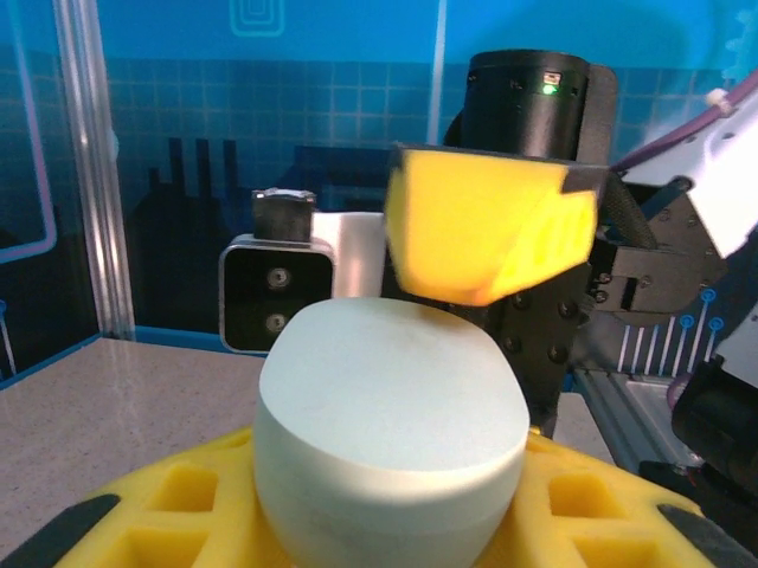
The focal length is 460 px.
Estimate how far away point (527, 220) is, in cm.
8.5
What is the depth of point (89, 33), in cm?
63.5
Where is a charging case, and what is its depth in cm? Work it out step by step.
Pixel: (391, 428)
Edge pixels: (255, 433), (527, 433)
Apparent size = 527 - 255 = 272 px
True size ~ 3.5 cm
Depth = focal length * true size / apparent size = 460 * 3.5 / 272 = 5.9 cm
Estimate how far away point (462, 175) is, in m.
0.092
